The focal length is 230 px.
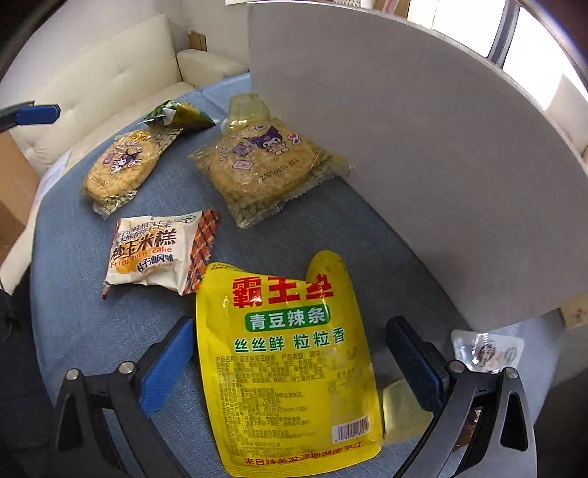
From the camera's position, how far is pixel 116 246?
4.38 inches

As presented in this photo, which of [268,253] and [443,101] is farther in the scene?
[268,253]

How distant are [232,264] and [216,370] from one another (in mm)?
60

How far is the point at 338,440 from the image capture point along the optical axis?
7.9 cm

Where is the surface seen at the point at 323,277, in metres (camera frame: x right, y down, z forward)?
(0.016, 0.010, 0.105)

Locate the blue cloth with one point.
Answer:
(92, 313)

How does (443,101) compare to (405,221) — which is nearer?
(443,101)

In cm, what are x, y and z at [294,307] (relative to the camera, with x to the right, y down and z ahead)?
(0.2, 2.3, 9.8)

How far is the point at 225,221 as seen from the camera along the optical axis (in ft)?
0.46

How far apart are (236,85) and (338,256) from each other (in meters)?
0.27

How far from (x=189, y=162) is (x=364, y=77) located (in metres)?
0.15

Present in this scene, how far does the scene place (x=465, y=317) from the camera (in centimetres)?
11.2

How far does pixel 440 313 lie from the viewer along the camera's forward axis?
0.12 m

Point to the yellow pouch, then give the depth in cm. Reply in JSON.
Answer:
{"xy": [290, 368], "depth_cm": 9.1}

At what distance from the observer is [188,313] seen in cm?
11.5

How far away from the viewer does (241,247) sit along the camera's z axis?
0.13 metres

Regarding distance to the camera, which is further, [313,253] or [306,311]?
[313,253]

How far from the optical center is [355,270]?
128 mm

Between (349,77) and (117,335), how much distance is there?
20.5 cm
